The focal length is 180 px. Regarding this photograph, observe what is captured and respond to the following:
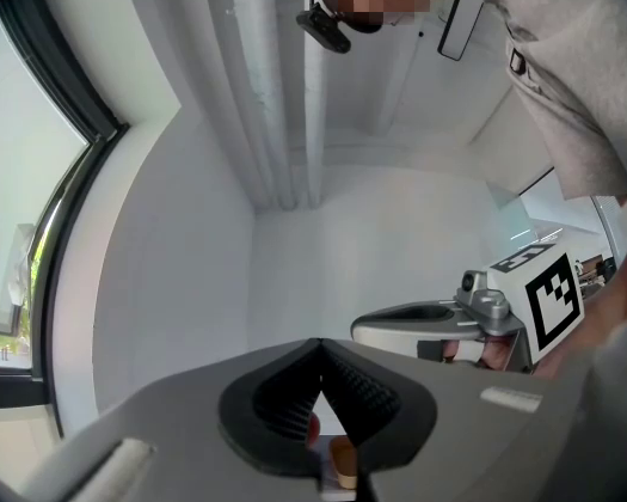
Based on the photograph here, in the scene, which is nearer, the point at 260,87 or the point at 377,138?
the point at 260,87

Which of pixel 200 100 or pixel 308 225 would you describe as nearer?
pixel 200 100

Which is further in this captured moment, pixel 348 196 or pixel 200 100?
pixel 348 196

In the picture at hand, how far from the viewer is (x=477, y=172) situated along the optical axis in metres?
1.374

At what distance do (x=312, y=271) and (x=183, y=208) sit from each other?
0.868 m

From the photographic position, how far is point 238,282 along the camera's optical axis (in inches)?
40.46

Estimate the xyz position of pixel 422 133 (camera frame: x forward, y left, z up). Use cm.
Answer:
(137.7, -103.0, 112.7)

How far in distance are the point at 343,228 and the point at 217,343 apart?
1056 millimetres

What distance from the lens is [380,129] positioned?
1316 mm

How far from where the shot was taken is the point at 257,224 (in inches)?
53.23

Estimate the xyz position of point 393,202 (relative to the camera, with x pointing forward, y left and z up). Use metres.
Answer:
(1.339, -0.638, 0.388)

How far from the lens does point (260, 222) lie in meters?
1.353

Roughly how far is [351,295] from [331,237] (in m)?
0.435

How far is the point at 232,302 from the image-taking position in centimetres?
93.5

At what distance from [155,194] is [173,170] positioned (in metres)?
0.114

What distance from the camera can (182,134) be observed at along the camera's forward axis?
45.9cm

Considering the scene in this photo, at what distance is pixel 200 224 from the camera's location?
641 mm

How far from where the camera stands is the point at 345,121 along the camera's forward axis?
1.369 m

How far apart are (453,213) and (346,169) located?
997mm

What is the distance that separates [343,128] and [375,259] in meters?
1.209

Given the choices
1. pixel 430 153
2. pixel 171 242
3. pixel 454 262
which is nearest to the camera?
pixel 171 242

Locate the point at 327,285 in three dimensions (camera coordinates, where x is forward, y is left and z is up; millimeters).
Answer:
(1194, -96, -229)

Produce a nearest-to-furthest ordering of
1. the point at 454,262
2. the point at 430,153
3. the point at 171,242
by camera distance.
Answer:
the point at 171,242
the point at 454,262
the point at 430,153
